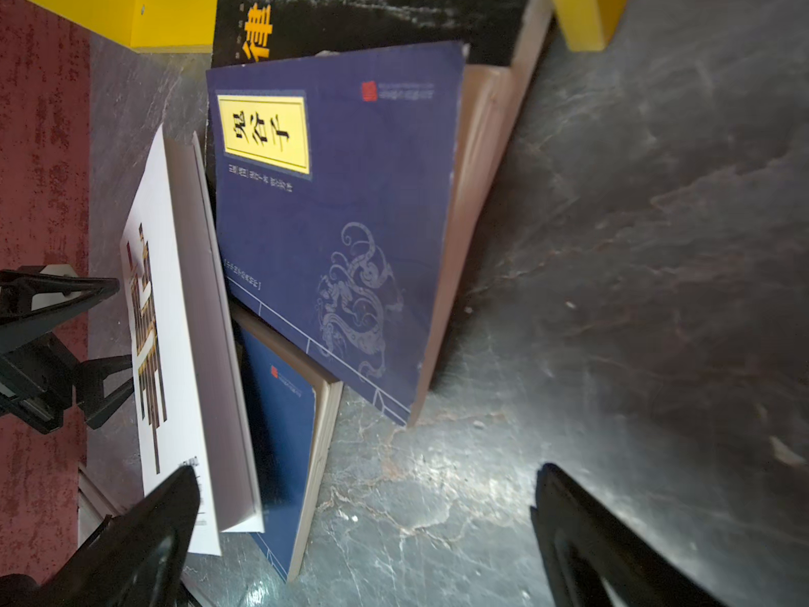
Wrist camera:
In this gripper-camera shot, is the navy book at 335,131 positioned within 90 millimeters of the fingertips, measured point to point? Answer yes or no.
no
Given a maximum fingertip travel of 80 millimeters, is the yellow label at 263,123 within reach of the gripper? Answer yes or no.
no
